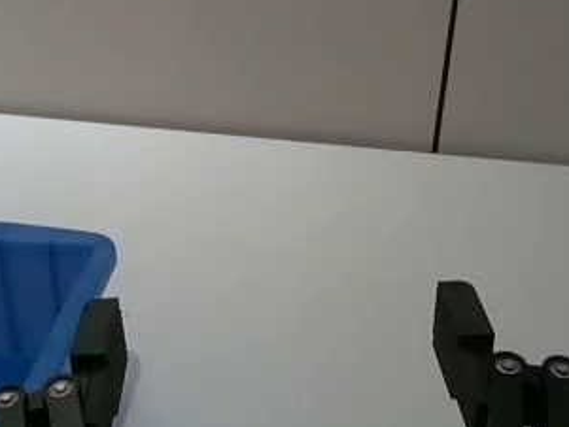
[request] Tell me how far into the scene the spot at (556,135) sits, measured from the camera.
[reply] About 54.4 cm
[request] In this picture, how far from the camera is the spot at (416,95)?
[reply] About 54.1 cm
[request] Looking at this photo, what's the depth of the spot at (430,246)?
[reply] About 45.4 cm
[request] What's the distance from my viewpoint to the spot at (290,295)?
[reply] About 41.4 cm
